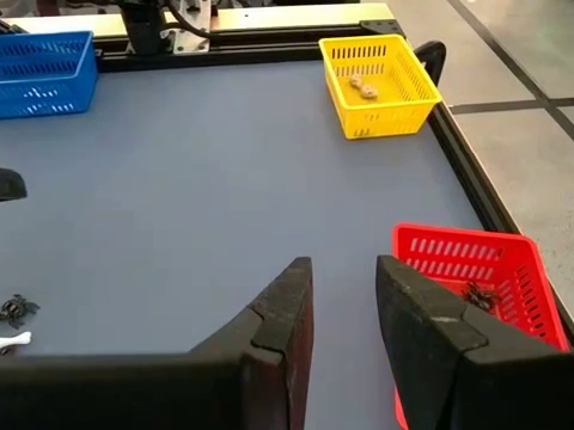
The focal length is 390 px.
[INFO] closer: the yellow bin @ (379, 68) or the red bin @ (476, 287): red bin
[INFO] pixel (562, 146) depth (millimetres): 1606
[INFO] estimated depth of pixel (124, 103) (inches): 21
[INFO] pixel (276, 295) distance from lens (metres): 0.08
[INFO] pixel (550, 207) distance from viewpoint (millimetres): 1394
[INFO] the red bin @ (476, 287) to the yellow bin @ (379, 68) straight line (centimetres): 34
